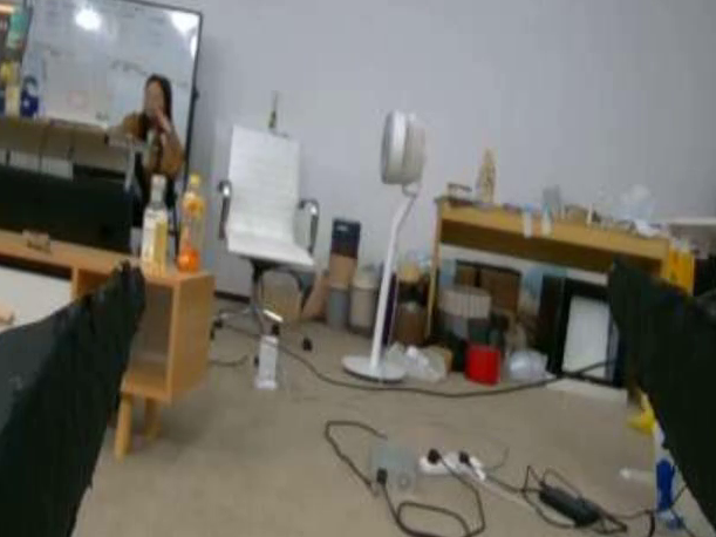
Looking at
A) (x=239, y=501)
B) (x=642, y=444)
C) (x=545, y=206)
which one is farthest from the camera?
(x=545, y=206)

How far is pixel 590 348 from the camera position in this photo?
11.460 ft

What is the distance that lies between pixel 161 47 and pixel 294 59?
105.3 cm

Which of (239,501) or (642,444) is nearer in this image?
(239,501)

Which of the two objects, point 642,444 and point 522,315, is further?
point 522,315

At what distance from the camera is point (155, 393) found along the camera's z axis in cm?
145.2

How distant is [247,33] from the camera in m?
4.524

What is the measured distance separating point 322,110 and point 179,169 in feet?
3.965

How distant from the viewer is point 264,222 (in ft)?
10.728

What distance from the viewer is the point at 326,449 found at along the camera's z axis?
1831 mm

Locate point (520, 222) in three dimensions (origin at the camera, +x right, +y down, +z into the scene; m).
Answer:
(1.002, -0.211, 3.573)

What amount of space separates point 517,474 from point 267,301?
1941mm

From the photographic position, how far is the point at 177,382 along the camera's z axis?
4.891 feet

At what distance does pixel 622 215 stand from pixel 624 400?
0.887 meters

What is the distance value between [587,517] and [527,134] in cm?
318.6

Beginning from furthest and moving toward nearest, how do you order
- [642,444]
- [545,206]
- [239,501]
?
[545,206]
[642,444]
[239,501]

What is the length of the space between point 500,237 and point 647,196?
89.5 centimetres

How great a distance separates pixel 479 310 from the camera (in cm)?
358.4

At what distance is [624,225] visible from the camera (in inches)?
143.62

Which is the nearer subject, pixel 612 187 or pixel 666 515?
pixel 666 515

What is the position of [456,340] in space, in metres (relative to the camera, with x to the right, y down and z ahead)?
(0.594, 0.330, 3.478)

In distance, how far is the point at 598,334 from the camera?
349.7cm

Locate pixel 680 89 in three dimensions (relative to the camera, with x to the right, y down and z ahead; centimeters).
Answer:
(245.7, -102.1, 448.0)
